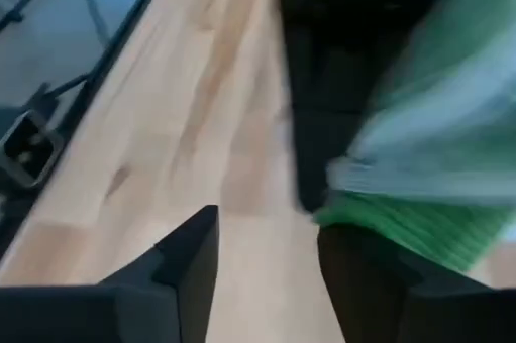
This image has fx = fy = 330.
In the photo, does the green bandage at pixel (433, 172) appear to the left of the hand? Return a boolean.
false
